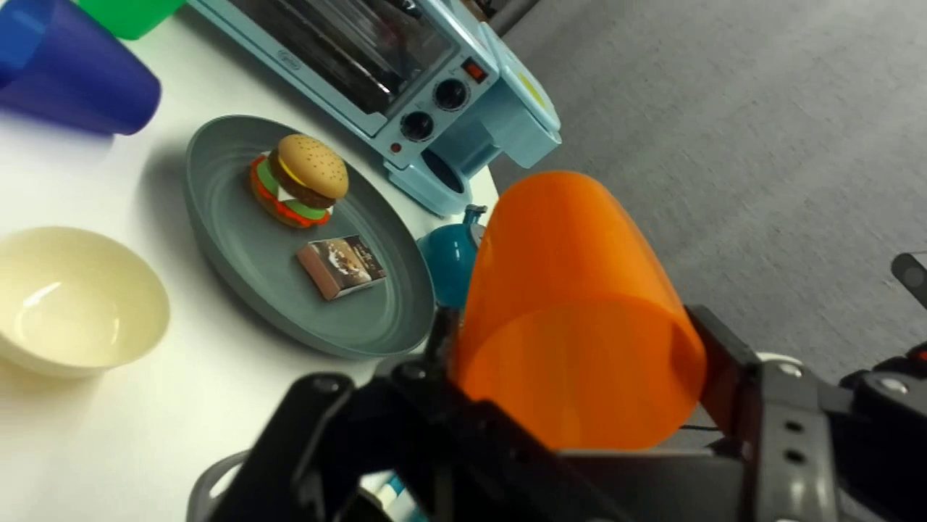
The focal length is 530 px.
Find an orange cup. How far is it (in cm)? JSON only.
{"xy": [565, 246], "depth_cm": 15.7}
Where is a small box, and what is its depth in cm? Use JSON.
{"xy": [341, 265], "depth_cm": 44.6}
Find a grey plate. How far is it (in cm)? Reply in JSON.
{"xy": [240, 239], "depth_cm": 40.4}
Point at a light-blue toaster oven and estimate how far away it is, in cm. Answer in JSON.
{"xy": [405, 109], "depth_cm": 61.2}
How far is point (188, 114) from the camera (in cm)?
45.8
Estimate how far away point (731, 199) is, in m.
1.14
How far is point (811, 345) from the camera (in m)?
0.96
